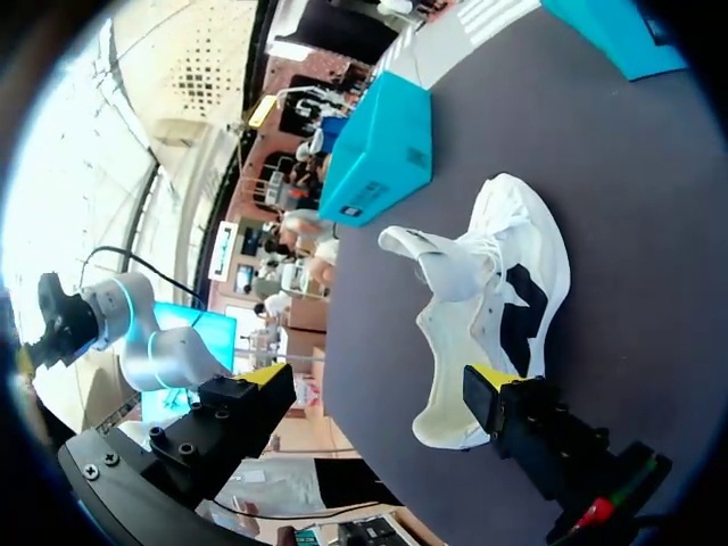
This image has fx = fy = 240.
Query: whats closer to the camera the spot at (213, 190) or the shoe at (489, 286)
Result: The shoe at (489, 286)
Query: Is the spot at (304, 353) at a shallower depth than the spot at (389, 173)? (Y/N)
Result: N
Query: At what distance from the camera does the spot at (405, 446) appear? No need to be exact.
Result: Roughly 36 centimeters
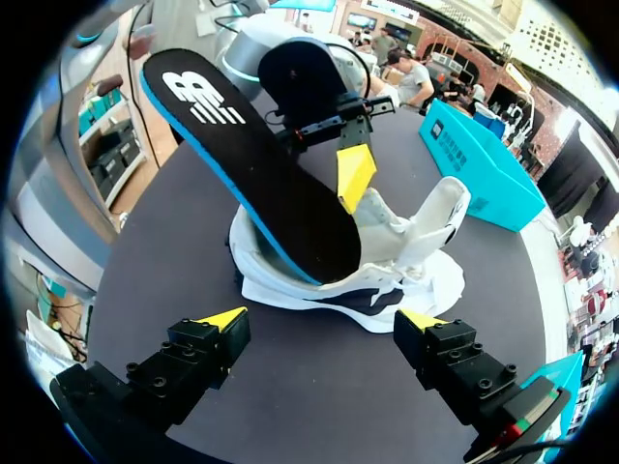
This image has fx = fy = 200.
Query: whats closer to the camera the spot at (160, 147) or the spot at (384, 213)
Result: The spot at (384, 213)
Query: Is the spot at (225, 395) at a shallower depth than the spot at (495, 284)? (Y/N)
Result: Y
Query: At what distance from the camera does the spot at (334, 395) appear? No need to be exact.
Result: Roughly 18 centimeters
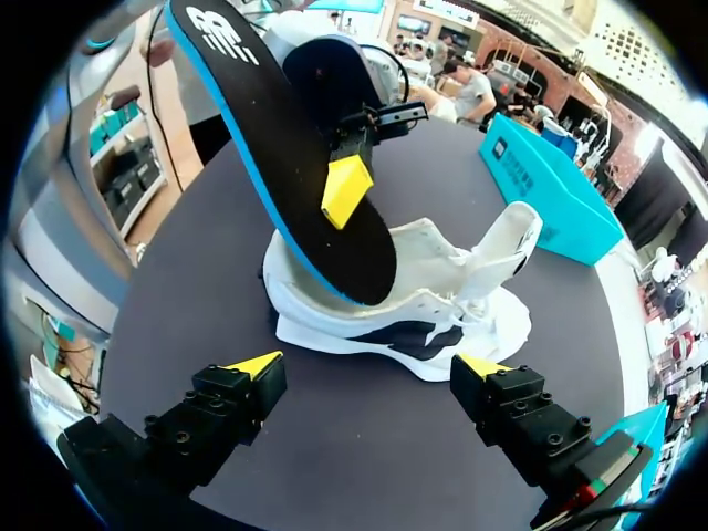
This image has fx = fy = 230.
Query: whats closer to the camera the spot at (363, 229) or the spot at (284, 179)
Result: The spot at (284, 179)
Query: Is the shoe at (415, 315) at a shallower depth than the spot at (476, 97)? (Y/N)
Result: Y
Query: At what distance from the camera does the spot at (397, 273) appear? No need to be exact.
Result: Roughly 20 centimeters
